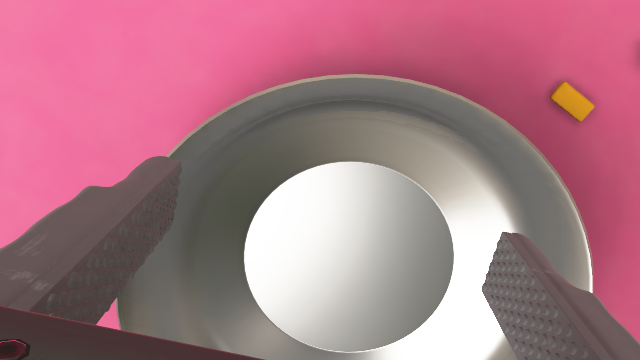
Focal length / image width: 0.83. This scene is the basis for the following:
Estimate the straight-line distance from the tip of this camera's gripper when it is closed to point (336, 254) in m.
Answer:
0.251

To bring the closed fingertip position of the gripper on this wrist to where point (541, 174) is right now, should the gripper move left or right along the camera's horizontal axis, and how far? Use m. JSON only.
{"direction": "right", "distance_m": 0.134}

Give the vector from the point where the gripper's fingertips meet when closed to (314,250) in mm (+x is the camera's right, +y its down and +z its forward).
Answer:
(-10, 41, 247)

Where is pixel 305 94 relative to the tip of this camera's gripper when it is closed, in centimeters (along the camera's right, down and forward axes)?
(-1.5, -7.0, 14.9)

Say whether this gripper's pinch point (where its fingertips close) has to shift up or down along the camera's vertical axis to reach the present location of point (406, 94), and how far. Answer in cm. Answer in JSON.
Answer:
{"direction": "up", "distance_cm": 6.9}

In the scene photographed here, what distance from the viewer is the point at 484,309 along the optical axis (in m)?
0.428

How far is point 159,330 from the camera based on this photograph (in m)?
0.398

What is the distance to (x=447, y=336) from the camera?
1.452ft

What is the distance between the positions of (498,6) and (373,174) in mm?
150

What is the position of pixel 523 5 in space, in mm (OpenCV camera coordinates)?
(144, -124, 378)

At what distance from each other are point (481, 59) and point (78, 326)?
0.368 meters

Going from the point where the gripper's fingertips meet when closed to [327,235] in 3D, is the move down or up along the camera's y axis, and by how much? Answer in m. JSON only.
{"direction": "down", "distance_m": 0.028}

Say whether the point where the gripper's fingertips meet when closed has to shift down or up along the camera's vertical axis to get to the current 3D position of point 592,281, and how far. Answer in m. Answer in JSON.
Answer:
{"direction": "down", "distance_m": 0.049}

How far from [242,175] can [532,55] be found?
230mm

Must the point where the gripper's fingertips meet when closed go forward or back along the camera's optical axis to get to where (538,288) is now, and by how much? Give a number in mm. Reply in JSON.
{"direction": "back", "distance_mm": 36}

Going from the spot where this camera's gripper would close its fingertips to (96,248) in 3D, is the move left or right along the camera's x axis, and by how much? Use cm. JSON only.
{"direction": "left", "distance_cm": 5.4}

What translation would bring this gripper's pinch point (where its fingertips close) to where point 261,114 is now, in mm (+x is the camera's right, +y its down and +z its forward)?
(-44, -59, 165)

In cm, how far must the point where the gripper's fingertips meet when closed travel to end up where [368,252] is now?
25.2

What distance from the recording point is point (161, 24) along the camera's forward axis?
38.8cm

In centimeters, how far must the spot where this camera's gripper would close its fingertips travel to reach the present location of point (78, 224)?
8.9
